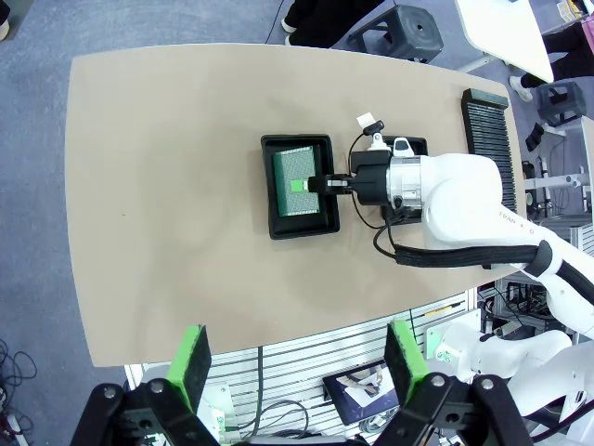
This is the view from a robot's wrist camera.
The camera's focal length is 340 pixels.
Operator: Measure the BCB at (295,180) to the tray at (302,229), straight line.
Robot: About 3.9 inches
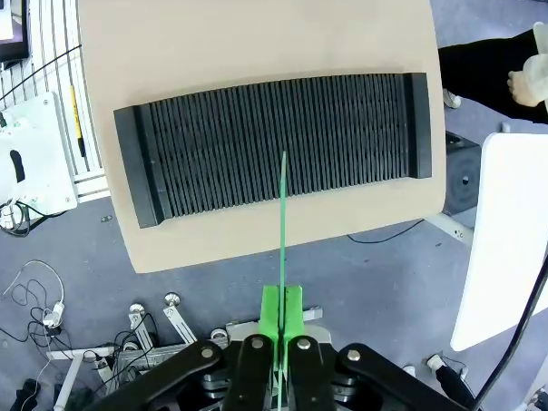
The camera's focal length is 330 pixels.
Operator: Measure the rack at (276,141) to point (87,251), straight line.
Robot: About 52.0 inches
